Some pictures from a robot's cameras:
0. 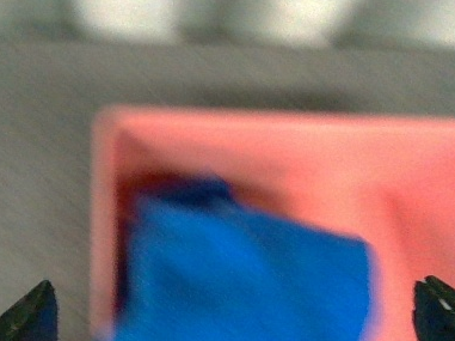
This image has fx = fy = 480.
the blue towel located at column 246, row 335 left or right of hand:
Right
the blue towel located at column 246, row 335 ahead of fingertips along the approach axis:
9.8 centimetres
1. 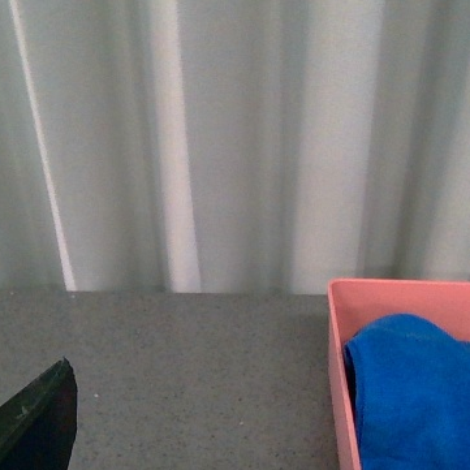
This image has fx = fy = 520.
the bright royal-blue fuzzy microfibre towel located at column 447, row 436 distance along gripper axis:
17.3 centimetres
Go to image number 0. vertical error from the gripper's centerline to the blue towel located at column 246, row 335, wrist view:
12.1 centimetres down
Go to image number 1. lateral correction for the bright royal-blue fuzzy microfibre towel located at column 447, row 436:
Right
